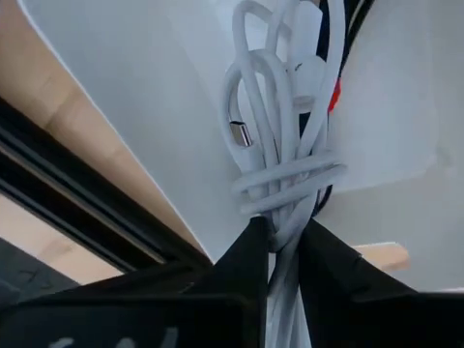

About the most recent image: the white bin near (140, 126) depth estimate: 132 millimetres
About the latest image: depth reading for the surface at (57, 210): 271 millimetres
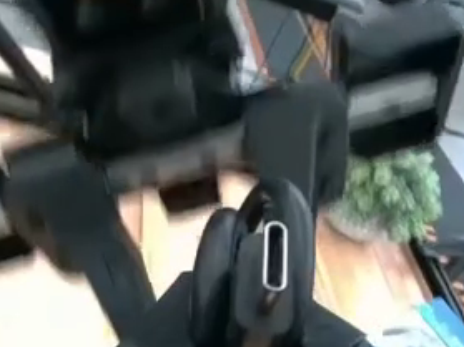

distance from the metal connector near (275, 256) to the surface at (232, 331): 13 millimetres
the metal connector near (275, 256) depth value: 78 millimetres
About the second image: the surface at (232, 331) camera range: 78 millimetres
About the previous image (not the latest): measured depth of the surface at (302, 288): 94 millimetres
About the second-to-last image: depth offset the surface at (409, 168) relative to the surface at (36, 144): -42 millimetres
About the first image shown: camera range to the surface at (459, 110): 165 millimetres
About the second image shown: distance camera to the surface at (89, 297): 507 millimetres
